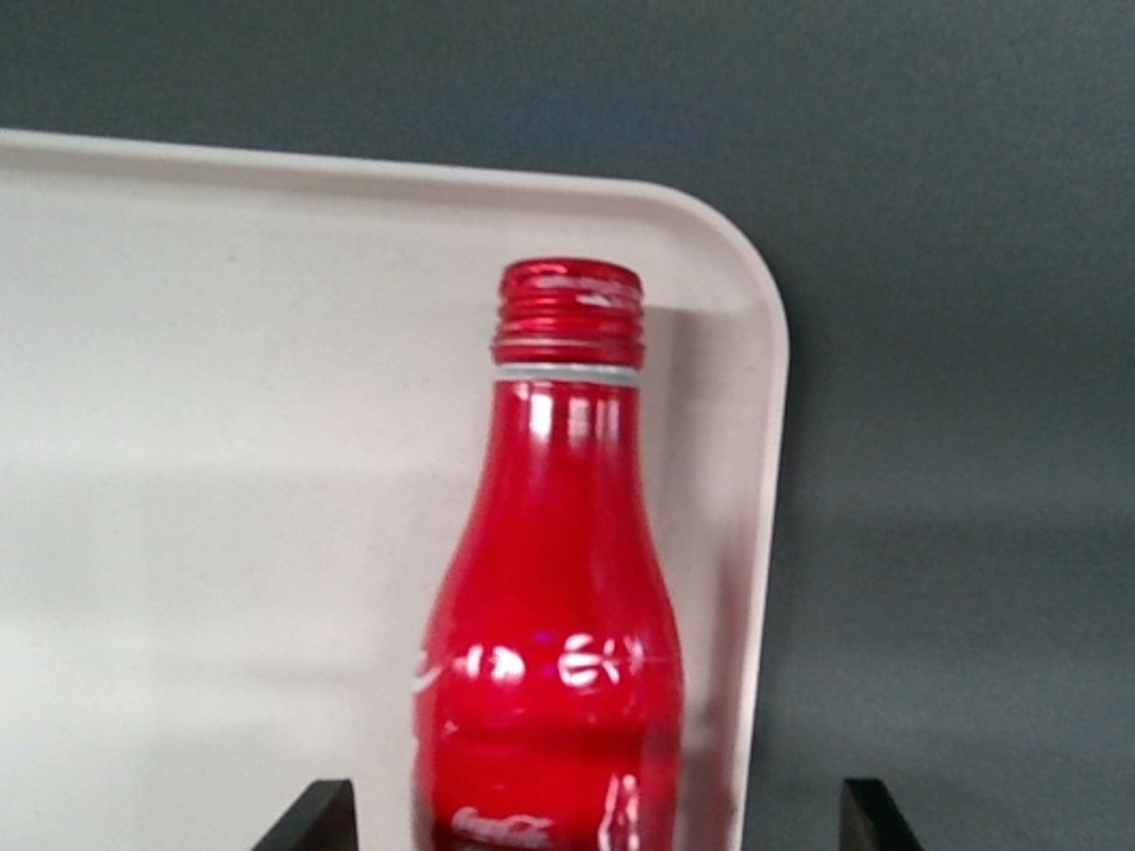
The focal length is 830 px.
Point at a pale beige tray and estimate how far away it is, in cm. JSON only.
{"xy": [205, 427], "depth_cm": 18.4}
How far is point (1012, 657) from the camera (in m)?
0.191
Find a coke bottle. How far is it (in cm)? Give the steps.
Location: (557, 640)
Edges: (425, 641), (677, 641)
Size in pixels = 677 - 425 = 252 px
True size ~ 4.6 cm
Distance from the camera = focal length * true size / size in pixels = 830 * 4.6 / 252 = 15.2 cm
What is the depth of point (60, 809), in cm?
19.1
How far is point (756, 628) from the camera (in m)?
0.182
